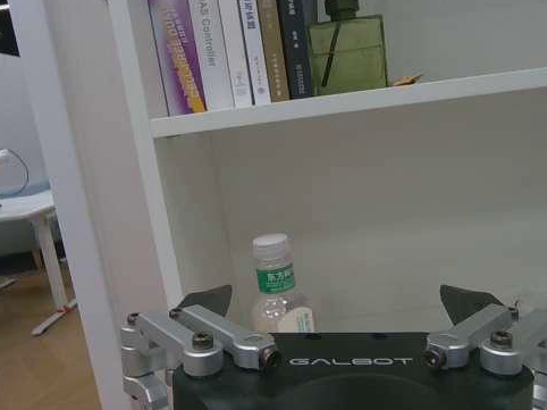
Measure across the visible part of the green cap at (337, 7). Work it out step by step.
True size ≈ 3.7 cm
Edge pixels: (326, 9), (357, 4)
Size in pixels = √((357 − 326)² + (9 − 4)²) = 31 px
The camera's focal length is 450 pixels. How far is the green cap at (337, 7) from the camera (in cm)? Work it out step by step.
Distance = focal length × true size ÷ size in pixels = 450 × 3.7 ÷ 31 = 53.7 cm
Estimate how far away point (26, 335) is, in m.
2.62
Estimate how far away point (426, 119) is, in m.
0.67
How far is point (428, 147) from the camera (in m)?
0.67
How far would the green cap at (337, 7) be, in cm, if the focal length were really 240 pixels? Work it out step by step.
Distance = focal length × true size ÷ size in pixels = 240 × 3.7 ÷ 31 = 28.6 cm
